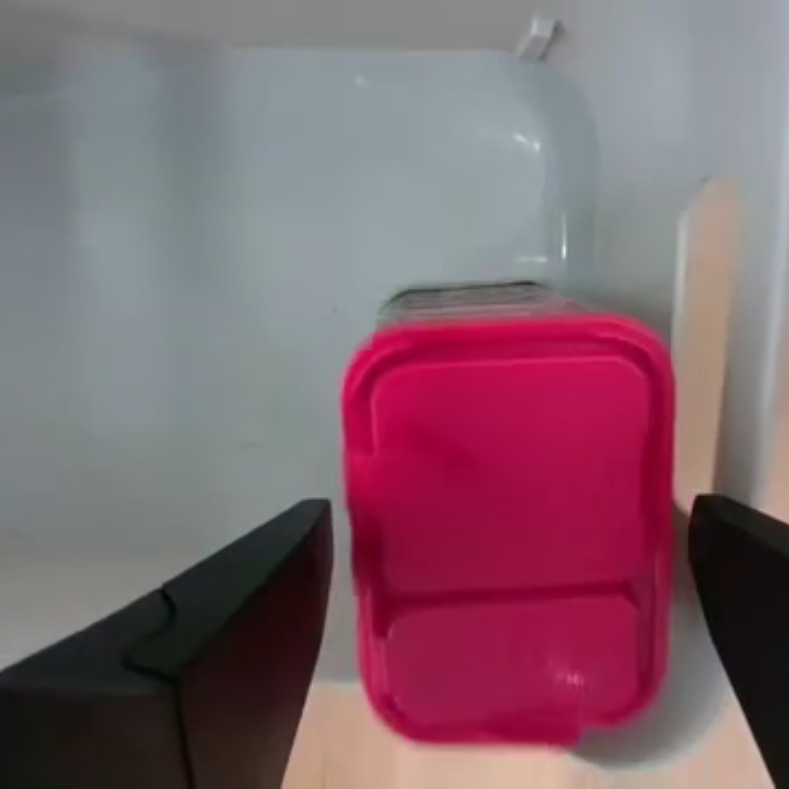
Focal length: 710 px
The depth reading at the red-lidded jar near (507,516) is 10.1 cm.
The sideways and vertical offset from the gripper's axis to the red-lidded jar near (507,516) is 0.2 cm to the left and 0.5 cm up.
